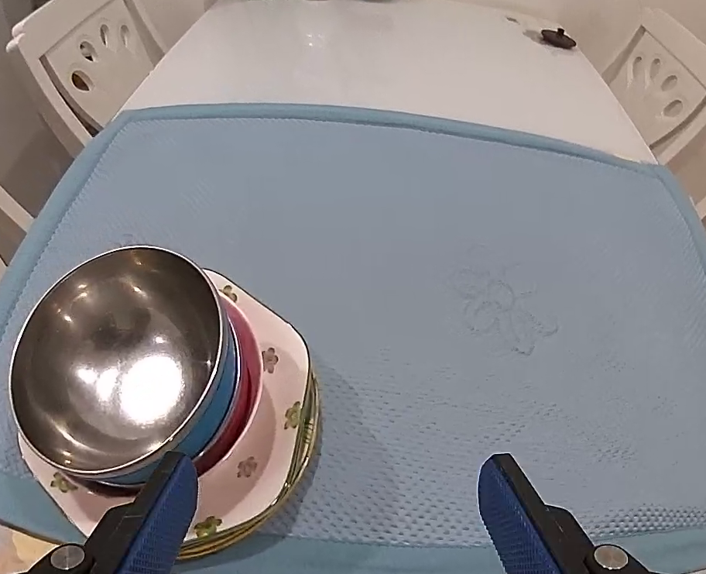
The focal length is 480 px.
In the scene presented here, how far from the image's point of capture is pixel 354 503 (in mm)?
274

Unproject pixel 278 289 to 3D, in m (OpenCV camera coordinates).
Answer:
(-0.058, 0.002, 0.367)

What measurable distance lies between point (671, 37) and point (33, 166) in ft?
5.06

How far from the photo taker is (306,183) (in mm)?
445

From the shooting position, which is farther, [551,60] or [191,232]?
[551,60]

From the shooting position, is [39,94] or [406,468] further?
[39,94]

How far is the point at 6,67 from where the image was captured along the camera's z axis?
84.8 cm

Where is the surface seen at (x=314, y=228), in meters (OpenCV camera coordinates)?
(-0.033, -0.050, 0.410)

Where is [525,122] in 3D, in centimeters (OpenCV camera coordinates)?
(23.2, -22.4, 58.7)

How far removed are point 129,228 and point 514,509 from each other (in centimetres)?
39.9

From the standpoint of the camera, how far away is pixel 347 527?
10.39 inches

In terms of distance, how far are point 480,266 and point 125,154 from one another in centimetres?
38.0

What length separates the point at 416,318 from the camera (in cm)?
36.2

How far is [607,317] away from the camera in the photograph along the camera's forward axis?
38.1 cm

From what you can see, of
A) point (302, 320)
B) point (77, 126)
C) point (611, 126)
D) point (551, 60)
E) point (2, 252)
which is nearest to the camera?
point (302, 320)

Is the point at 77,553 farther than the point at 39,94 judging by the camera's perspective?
No

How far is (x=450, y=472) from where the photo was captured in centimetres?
29.1

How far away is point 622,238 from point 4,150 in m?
1.29

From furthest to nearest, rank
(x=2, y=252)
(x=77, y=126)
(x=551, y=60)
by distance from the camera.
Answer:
(x=551, y=60) > (x=77, y=126) > (x=2, y=252)

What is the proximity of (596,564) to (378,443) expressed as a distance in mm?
242

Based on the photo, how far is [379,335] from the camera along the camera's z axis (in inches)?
13.79

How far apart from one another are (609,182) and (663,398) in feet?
0.92

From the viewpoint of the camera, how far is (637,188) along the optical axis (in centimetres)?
50.6
